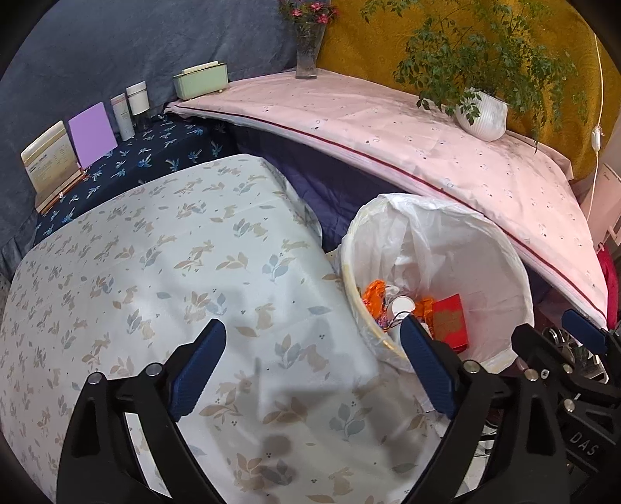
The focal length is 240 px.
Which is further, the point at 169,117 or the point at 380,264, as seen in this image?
the point at 169,117

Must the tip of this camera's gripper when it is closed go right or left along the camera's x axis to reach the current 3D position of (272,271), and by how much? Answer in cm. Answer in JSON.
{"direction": "left", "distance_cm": 3.6}

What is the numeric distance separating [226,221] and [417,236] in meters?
0.249

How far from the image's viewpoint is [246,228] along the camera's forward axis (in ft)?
0.841

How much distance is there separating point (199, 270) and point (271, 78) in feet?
3.012

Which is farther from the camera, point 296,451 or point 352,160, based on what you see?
point 352,160

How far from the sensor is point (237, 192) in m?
0.304

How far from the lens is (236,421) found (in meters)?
0.134

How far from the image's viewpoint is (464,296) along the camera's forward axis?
31.3cm

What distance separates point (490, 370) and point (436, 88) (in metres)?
0.576

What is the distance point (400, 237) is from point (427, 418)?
23.5 cm

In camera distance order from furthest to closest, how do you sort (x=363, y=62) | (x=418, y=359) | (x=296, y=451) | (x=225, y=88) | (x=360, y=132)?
(x=363, y=62) > (x=225, y=88) > (x=360, y=132) > (x=296, y=451) > (x=418, y=359)

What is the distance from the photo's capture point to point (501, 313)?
225 mm

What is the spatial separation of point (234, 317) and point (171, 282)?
3.25 inches

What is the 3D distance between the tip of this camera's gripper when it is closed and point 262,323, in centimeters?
7.2

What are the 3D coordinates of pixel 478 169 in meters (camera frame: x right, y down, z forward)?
(0.300, -0.148, 0.332)

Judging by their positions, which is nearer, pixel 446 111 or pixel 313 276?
pixel 313 276

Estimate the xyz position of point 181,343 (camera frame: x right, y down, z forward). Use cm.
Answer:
(-10.9, 7.7, 16.9)

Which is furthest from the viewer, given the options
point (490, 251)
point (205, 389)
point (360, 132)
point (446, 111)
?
point (446, 111)

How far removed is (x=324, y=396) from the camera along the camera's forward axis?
149 mm

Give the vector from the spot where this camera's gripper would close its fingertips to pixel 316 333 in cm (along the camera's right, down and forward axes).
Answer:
(0.5, 2.9, 4.9)

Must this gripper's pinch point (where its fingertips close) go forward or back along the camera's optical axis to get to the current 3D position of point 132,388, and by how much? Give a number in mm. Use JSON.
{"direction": "back", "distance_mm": 78}

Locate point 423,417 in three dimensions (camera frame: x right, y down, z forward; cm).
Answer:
(8.7, 12.8, 13.6)

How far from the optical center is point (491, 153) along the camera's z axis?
1.313ft

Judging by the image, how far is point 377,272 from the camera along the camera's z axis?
0.358m

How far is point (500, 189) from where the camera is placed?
0.965 feet

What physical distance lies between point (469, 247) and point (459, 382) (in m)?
0.292
